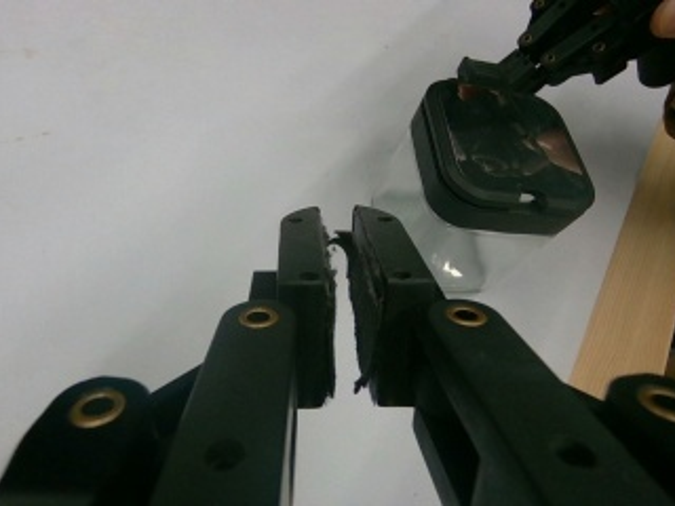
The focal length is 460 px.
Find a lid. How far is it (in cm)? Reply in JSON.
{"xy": [507, 184], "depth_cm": 19.3}
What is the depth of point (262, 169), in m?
0.284
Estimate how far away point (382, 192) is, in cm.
28.0
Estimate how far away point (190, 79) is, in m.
0.311
